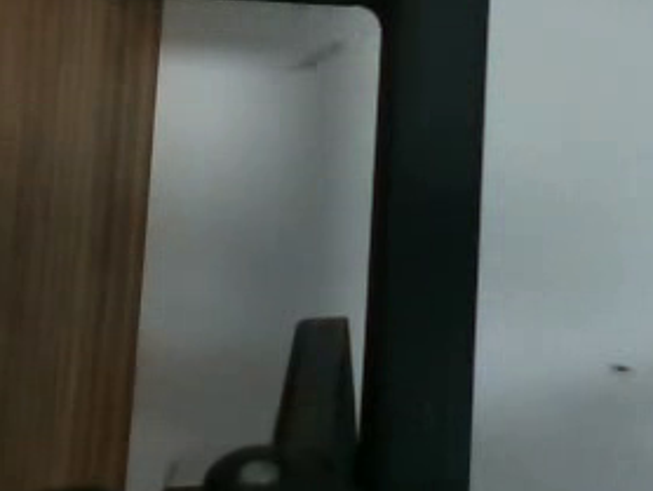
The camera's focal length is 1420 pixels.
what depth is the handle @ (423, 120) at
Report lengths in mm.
180 mm
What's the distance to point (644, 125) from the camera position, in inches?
9.9 in
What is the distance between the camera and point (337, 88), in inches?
10.2 in
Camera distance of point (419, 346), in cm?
17.7 cm
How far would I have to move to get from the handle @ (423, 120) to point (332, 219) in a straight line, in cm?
7.8 cm
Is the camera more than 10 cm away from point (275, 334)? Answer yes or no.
yes
